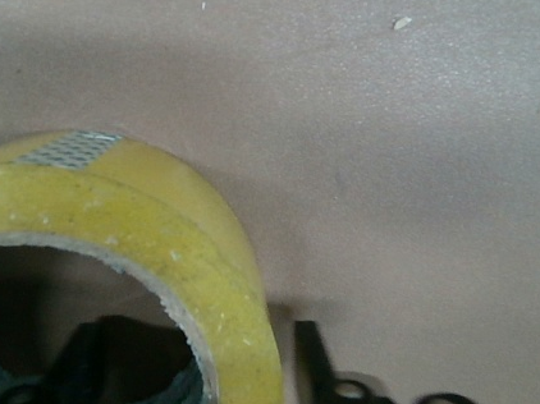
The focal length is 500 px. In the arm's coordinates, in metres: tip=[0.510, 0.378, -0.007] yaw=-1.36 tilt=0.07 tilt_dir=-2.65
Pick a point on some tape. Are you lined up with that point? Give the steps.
Tape: pixel (138, 211)
Where the gripper would land: (198, 343)
Offset right in the picture ~ -0.009 m
Offset up in the picture ~ 0.061 m
Picture right, in the arm's axes = (cos(yaw), sin(yaw)) = (cos(-1.36), sin(-1.36)) = (0.209, -0.978)
Picture up, in the arm's axes = (-sin(yaw), cos(yaw)) = (0.978, 0.209)
Move = offset right * picture right + offset up * picture up = -0.009 * (0.209, -0.978) + 0.061 * (0.978, 0.209) = (0.058, 0.022) m
Goal = tip + move = (0.510, 0.378) + (0.058, 0.022) = (0.568, 0.400) m
Distance to move = sqrt(0.058**2 + 0.022**2) = 0.062 m
Lined up (within 0.02 m)? 0.062 >= 0.02, so no
